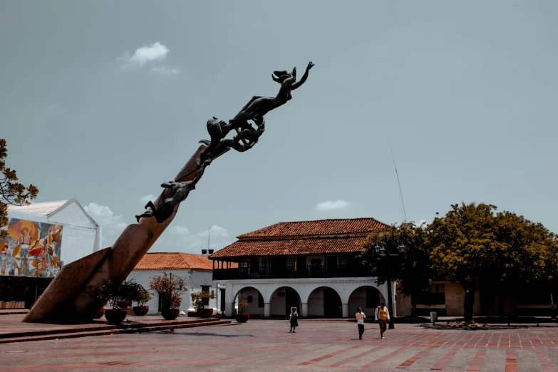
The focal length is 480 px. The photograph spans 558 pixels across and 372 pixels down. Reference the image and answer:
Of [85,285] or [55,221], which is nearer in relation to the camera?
[85,285]

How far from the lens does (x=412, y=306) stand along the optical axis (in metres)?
32.7

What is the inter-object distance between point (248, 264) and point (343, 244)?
333 inches

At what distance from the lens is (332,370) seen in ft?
28.4

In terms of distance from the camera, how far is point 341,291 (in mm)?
34531

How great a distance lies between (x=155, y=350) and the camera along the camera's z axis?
36.7 feet

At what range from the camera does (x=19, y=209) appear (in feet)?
127

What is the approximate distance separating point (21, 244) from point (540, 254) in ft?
114

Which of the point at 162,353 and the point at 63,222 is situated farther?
the point at 63,222

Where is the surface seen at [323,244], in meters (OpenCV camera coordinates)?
(3.33, 4.42, 35.88)

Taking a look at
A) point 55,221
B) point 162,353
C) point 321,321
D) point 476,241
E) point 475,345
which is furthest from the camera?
point 55,221

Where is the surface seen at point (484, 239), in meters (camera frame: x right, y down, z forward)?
(9.79, 2.56, 22.67)

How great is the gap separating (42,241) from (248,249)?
16.2m

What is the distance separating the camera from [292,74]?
714 inches

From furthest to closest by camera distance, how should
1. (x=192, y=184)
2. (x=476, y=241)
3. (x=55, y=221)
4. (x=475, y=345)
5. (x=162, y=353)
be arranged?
(x=55, y=221), (x=476, y=241), (x=192, y=184), (x=475, y=345), (x=162, y=353)

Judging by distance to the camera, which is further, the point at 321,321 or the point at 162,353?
the point at 321,321

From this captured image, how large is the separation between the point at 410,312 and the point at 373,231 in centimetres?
847

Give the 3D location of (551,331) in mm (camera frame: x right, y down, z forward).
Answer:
(11550, 6137, 20172)

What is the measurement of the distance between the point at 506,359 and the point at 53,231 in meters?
36.5

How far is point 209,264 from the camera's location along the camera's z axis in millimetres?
47438

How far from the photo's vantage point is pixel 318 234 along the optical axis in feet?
126

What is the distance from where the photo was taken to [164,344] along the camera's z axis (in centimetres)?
1280

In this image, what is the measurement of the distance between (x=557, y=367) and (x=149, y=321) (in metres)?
16.3
